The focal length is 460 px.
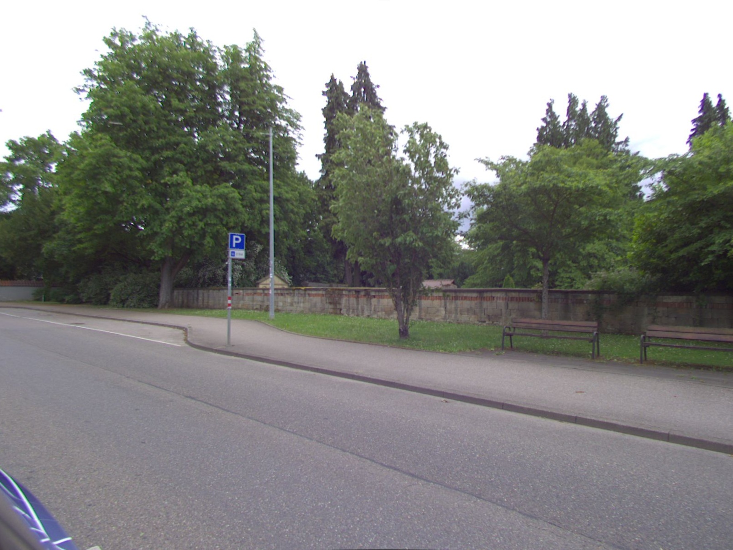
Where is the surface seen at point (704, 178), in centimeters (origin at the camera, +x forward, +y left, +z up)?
(1205, -923, 256)

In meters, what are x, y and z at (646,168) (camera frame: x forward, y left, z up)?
(11.40, -7.17, 2.66)

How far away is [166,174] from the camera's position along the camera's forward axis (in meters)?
26.4

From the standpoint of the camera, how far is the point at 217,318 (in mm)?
22154

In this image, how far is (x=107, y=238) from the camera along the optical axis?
104ft

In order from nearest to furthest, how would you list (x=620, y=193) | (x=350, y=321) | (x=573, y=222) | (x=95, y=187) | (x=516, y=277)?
1. (x=573, y=222)
2. (x=620, y=193)
3. (x=350, y=321)
4. (x=95, y=187)
5. (x=516, y=277)

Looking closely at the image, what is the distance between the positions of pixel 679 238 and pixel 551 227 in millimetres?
3167

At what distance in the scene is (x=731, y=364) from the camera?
8.96 metres

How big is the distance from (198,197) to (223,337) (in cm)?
1294

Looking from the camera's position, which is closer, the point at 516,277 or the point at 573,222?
the point at 573,222

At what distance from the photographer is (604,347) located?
36.9 feet

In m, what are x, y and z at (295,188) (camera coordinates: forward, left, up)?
(30.21, 4.60, 5.51)

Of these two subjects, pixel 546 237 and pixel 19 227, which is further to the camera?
pixel 19 227

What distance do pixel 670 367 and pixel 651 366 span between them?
0.33m

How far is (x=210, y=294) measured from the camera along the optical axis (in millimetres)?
28926

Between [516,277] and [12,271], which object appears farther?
[12,271]

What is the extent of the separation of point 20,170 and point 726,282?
167 feet

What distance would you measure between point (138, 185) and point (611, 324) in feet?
79.2

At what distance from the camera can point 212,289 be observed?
2884 centimetres

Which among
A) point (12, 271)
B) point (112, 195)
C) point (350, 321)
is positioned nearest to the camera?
point (350, 321)

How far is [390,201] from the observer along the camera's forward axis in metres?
13.6

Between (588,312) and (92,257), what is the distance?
3523 cm

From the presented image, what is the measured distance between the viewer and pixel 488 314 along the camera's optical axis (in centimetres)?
1678
